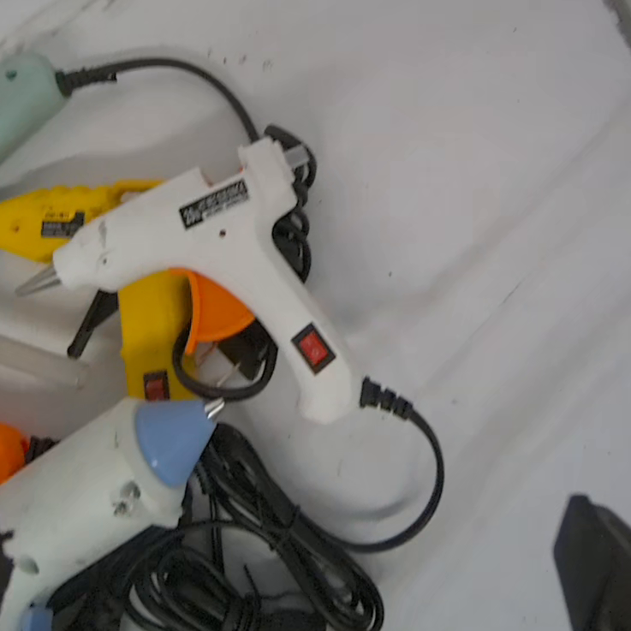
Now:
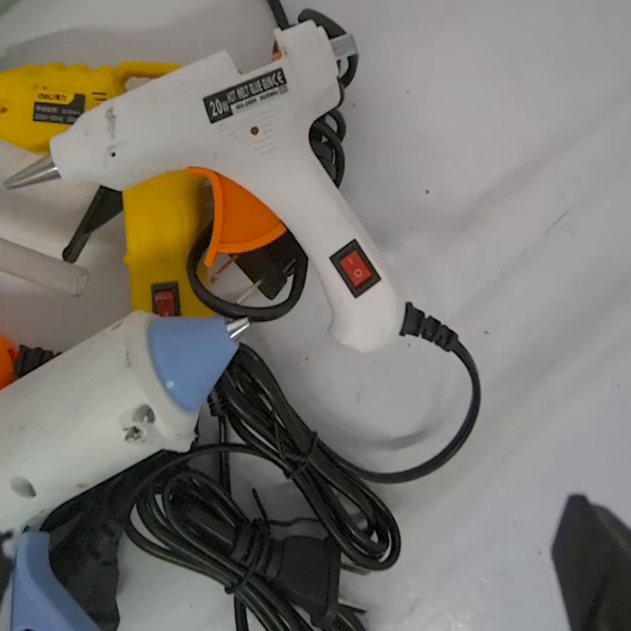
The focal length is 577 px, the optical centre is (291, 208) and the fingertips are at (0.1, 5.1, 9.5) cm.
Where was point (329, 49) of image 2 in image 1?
[283, 159]
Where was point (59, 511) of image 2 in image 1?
[63, 591]
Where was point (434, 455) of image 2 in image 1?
[411, 523]
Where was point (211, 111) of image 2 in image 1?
[185, 219]
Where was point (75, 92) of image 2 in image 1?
[76, 210]
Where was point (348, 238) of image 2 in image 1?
[306, 322]
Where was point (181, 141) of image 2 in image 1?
[161, 246]
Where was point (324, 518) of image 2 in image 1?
[307, 590]
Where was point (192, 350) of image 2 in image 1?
[174, 430]
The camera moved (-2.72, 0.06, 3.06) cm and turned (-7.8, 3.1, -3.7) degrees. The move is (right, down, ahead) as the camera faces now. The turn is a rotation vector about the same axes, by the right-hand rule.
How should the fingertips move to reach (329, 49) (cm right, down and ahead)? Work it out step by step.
Match in image 1: (283, 159)
Lens distortion: small
Without the rotation = (283, 159) rotated by (7.8, -3.1, 3.7) degrees = (257, 77)
Parallax in x = 257 - 329 = -72 px
Pixels from centre = 257 - 291 = -34 px
Depth = (focal length · move right - pixels from centre · move ahead) / parallax = (577 · (-2.72) - (-34) · 3.06) / (-72) = (-1569.44 - (-104.04)) / (-72) = -1465.4 / (-72) = 20.4 cm
Right of the camera ≈ 1.3 cm
Down from the camera ≈ -5.3 cm
Offset = (right, down, depth) - fingertips = (1.3, -5.3, 20.4) - (0.1, 5.1, 9.5) = (1.2, -10.4, 10.9) cm
Would closing now pinch that exact spot? no
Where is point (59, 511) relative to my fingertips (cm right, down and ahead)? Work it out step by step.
Match in image 1: (63, 591)
Lens distortion: small
Without the rotation = (63, 591) rotated by (7.8, -3.1, 3.7) degrees = (24, 479)
Parallax in x = 24 - 59 = -35 px
Pixels from centre = 24 - 291 = -267 px
Depth = (focal length · move right - pixels from centre · move ahead) / parallax = (577 · (-2.72) - (-267) · 3.06) / (-35) = (-1569.44 - (-817.02)) / (-35) = -752.42 / (-35) = 21.5 cm
Right of the camera ≈ -8.7 cm
Down from the camera ≈ 10.6 cm
Offset = (right, down, depth) - fingertips = (-8.7, 10.6, 21.5) - (0.1, 5.1, 9.5) = (-8.8, 5.5, 12.0) cm
Would closing now pinch that exact spot? no
